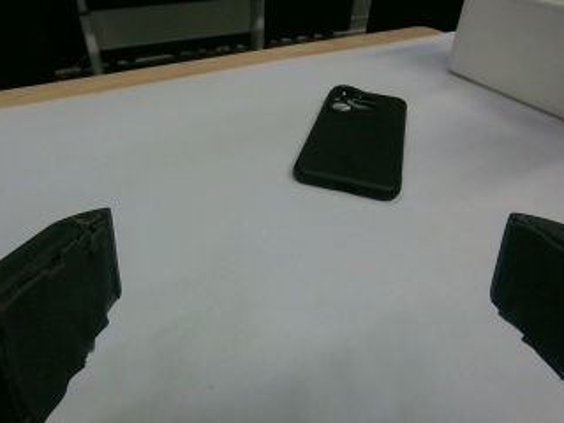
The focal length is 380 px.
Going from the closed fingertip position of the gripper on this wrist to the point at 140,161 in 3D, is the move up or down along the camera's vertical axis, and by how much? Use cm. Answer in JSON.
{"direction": "up", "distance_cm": 4.4}

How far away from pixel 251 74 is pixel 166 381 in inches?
13.75

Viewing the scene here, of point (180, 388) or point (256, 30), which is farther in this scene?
point (256, 30)

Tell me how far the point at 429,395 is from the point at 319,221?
0.12m

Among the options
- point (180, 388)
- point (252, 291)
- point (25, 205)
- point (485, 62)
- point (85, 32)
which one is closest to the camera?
point (180, 388)

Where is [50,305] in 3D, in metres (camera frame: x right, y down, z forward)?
(-0.038, 0.015, 0.060)

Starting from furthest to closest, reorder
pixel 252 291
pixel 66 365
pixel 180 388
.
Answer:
pixel 252 291, pixel 180 388, pixel 66 365

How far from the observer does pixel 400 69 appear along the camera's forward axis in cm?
47.0

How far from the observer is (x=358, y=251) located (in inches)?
9.04

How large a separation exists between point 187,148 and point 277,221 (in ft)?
0.35

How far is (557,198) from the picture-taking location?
0.29 metres

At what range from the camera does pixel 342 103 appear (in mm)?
360

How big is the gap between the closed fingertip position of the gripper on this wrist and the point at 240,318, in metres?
0.09

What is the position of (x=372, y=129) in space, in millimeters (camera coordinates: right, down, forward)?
(76, -69, 325)

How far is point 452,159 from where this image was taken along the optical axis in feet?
1.04

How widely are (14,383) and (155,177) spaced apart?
0.752 ft

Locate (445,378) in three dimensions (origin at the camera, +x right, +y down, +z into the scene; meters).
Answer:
(0.073, 0.075, 0.173)

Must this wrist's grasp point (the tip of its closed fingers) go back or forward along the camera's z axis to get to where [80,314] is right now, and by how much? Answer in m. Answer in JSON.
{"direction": "back", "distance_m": 0.044}

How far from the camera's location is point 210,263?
0.21m

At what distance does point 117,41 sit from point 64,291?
172.6cm

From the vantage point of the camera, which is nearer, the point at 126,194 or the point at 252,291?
the point at 252,291

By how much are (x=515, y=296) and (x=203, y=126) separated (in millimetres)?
291

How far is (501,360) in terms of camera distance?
18.2 centimetres

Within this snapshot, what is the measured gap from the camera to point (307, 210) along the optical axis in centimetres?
25.5

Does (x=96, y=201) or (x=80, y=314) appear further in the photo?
(x=96, y=201)

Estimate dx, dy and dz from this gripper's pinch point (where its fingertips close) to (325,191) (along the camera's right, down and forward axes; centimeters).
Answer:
(2.4, -2.1, 15.9)

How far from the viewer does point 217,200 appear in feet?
0.84
